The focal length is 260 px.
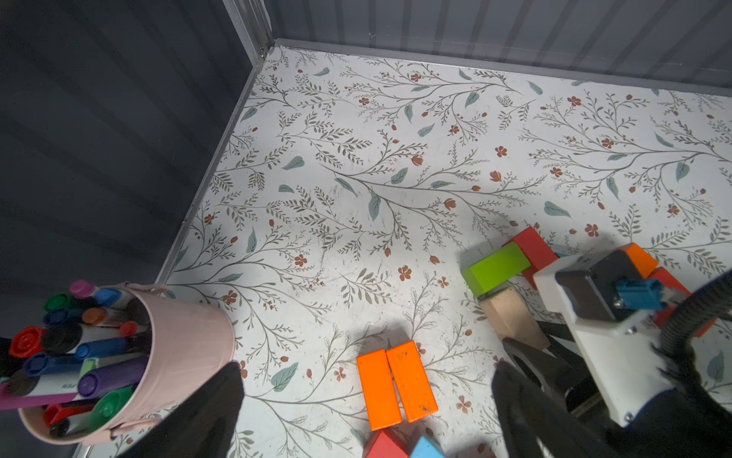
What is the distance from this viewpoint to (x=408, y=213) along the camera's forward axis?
0.330 m

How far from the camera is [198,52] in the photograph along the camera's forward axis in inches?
14.41

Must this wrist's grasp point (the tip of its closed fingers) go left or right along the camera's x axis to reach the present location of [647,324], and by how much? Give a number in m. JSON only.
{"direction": "right", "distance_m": 0.158}

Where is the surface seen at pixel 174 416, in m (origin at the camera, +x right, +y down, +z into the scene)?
(-0.052, 0.048, 0.069)

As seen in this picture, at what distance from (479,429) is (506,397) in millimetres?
218

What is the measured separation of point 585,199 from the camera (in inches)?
12.87

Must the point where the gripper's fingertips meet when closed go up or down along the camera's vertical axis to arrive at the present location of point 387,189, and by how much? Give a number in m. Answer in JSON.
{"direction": "up", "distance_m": 0.099}

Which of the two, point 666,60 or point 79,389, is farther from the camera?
point 666,60

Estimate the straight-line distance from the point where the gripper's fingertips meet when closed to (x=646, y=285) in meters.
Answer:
0.149

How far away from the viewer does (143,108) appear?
11.88 inches

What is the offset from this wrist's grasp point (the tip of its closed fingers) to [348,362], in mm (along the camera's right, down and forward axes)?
(-19, 83, 179)

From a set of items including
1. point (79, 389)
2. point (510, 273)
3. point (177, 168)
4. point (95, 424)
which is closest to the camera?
point (79, 389)

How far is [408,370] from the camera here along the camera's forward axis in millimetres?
243

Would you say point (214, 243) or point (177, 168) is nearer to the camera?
point (214, 243)

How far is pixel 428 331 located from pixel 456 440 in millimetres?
94

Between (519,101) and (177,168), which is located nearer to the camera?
(177,168)

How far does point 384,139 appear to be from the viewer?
1.220 ft

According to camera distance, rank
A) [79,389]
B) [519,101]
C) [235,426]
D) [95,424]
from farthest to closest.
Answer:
[519,101] → [95,424] → [79,389] → [235,426]

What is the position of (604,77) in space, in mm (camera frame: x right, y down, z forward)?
(372, -220, 398)

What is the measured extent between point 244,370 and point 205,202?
0.681ft

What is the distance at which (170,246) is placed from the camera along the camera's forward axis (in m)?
0.329

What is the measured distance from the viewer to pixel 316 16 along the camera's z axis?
1.446 feet

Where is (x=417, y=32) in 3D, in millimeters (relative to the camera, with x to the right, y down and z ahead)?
(87, -308, 431)

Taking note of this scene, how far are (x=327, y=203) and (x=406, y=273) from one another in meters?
0.133

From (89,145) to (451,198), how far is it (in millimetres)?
398

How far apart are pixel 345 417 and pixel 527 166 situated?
361 mm

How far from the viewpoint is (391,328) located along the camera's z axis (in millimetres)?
284
